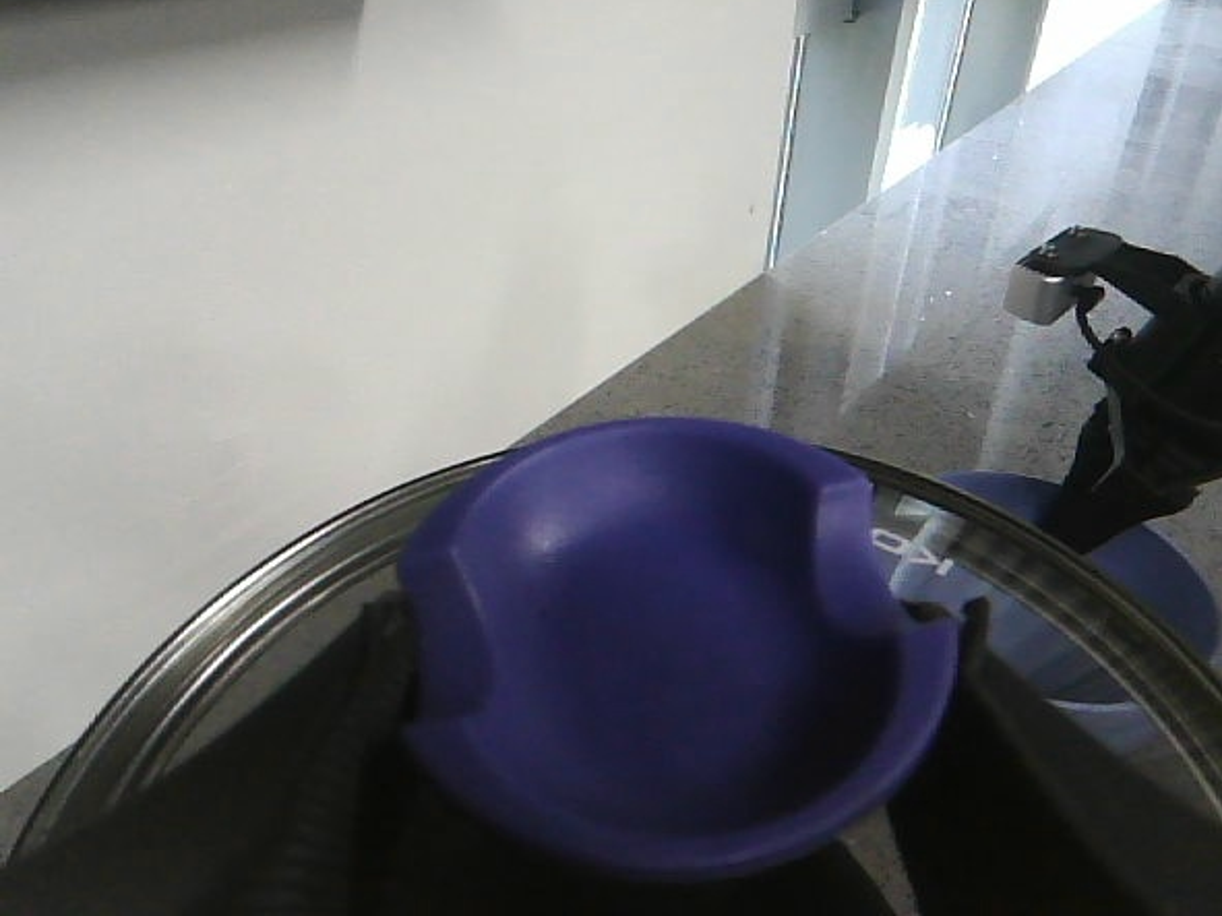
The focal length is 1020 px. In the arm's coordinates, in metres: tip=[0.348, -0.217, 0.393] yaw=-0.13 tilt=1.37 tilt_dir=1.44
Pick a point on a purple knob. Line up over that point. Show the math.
Purple knob: pixel (675, 637)
Spot straight below the gripper: (659, 668)
Offset right in the image: about 0.000 m
Offset up in the image: about -0.008 m, after correcting for the viewing angle (in raw pixels, the point is above the landing spot)
Image right, in the arm's axes = (cos(yaw), sin(yaw)) = (cos(-0.13), sin(-0.13)) = (0.992, -0.130)
Image up, in the arm's axes = (-sin(yaw), cos(yaw)) = (0.130, 0.992)
Move = offset right * image right + offset up * image up = 0.000 * (0.992, -0.130) + (-0.008) * (0.130, 0.992) = (-0.001, -0.008) m
Target = tip + move = (0.348, -0.217) + (-0.001, -0.008) = (0.347, -0.225) m
Length of the move = sqrt((-0.001)^2 + (-0.008)^2) = 0.008 m
Lined up already (within 0.02 m)? 0.008 < 0.02, so yes
